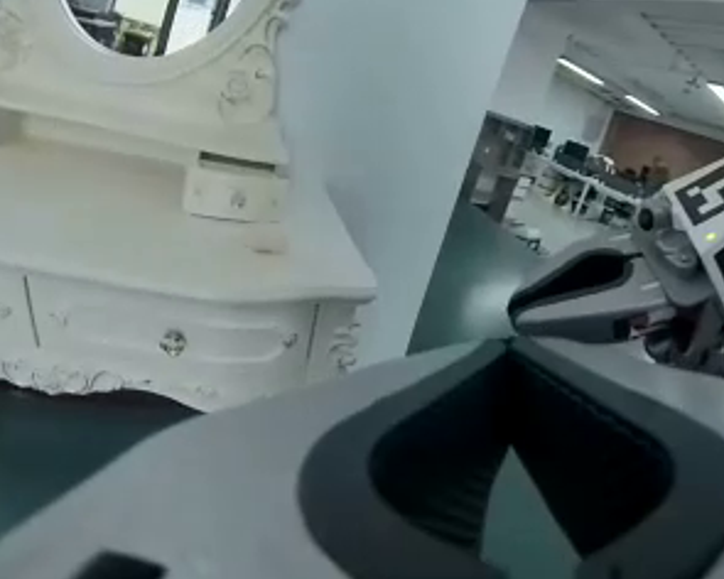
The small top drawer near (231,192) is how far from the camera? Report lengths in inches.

25.5in

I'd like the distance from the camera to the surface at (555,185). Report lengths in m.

4.770m

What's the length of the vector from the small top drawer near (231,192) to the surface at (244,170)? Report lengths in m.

0.120m

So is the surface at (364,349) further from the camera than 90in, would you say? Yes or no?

No

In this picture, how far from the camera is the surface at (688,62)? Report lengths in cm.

266.2cm

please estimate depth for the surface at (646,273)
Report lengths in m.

0.207m

